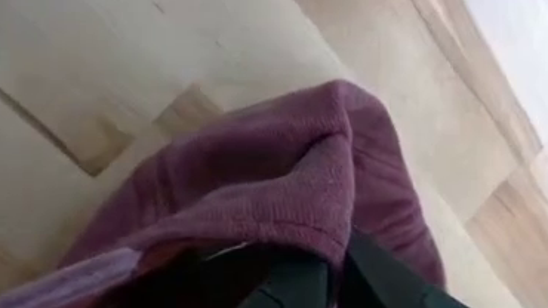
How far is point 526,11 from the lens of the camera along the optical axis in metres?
0.199

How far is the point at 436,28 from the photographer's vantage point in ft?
0.606

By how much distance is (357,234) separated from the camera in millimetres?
99

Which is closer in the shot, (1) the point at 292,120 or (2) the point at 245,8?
(1) the point at 292,120

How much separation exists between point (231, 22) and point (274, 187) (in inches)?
2.77

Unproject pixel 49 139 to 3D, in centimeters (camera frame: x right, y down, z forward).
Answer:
(-6.5, -0.4, 14.3)

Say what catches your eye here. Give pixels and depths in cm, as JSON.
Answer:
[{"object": "maroon hat", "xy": [331, 208], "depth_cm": 10.0}]

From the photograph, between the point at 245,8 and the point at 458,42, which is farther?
the point at 458,42

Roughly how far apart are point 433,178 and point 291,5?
9.2cm

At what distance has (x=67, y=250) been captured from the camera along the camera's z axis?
14.8 centimetres

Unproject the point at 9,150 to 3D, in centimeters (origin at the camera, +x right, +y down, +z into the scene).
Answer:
(-7.5, -0.1, 14.0)

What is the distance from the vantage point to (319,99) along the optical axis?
0.137 meters

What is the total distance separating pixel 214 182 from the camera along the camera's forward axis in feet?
0.462

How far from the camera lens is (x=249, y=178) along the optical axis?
0.453 ft

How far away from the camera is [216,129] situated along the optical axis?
0.474 ft

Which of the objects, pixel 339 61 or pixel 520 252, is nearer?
pixel 339 61

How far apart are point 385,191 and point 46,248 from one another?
107 mm

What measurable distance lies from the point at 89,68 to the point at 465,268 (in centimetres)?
17.6
